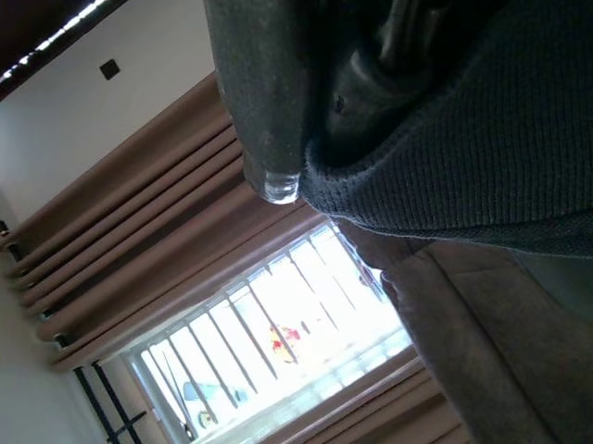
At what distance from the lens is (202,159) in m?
1.287

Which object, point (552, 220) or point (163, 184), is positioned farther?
point (163, 184)

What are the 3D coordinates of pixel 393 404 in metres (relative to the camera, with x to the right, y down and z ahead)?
(0.315, 0.603, 1.215)

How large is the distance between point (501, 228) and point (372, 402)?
133.2 cm

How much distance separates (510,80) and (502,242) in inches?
1.19

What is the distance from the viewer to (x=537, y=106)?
0.054 m

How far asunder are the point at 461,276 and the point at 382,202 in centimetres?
91.2

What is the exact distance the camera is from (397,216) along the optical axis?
0.217ft

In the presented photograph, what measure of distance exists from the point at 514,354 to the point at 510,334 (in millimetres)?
50

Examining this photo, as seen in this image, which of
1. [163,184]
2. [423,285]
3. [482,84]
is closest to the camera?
[482,84]

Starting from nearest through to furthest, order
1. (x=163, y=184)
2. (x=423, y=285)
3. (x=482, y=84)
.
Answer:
(x=482, y=84), (x=423, y=285), (x=163, y=184)

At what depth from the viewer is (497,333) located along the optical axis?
34.22 inches

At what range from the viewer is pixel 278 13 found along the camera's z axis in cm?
6.0

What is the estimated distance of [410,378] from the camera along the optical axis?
1.226 m

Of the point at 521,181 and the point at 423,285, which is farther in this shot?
the point at 423,285

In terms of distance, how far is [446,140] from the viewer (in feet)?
0.192

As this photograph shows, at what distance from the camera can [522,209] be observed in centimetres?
6.3

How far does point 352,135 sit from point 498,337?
38.18 inches

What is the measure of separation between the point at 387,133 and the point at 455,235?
2.4 centimetres

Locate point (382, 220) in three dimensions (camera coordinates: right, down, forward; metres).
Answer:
(0.016, 0.000, 0.068)

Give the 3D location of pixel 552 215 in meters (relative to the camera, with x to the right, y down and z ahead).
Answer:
(0.042, -0.001, 0.061)

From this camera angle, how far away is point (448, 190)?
61mm

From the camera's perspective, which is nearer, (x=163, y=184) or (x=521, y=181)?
(x=521, y=181)
